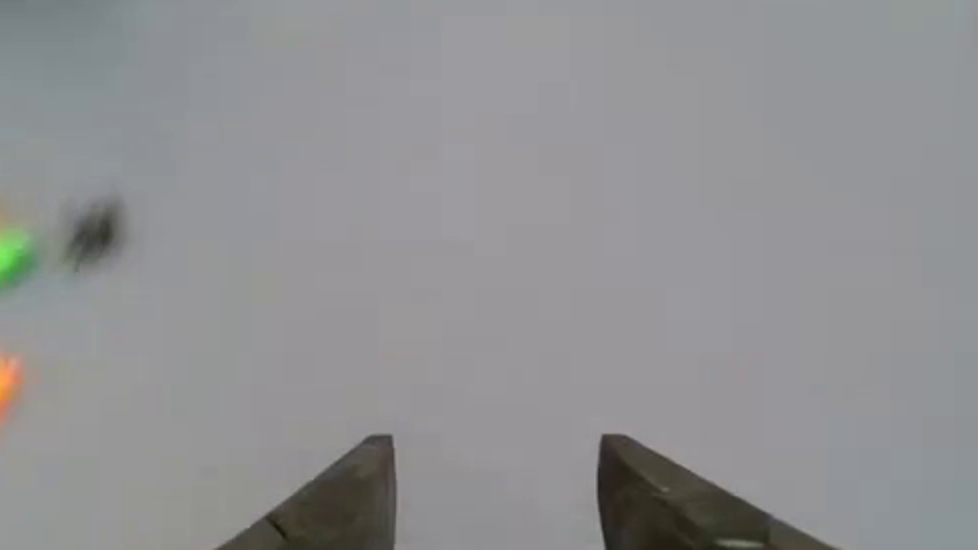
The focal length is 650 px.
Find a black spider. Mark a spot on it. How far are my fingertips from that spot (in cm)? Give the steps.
Where the fingertips would meet: at (502, 466), depth ≈ 10.9 cm
Black spider: at (97, 227), depth ≈ 28.5 cm
Forward = object depth - fingertip depth = 28.5 - 10.9 = 17.6 cm
Right of the fingertips ≈ -16.1 cm
Down from the fingertips ≈ -7.5 cm
Straight-line distance = √(forward² + right² + down²) = √(17.6² + (-16.1)² + (-7.5)²) = 25.0 cm
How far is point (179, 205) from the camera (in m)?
0.286
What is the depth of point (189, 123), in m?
0.295
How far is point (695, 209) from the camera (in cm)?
27.9
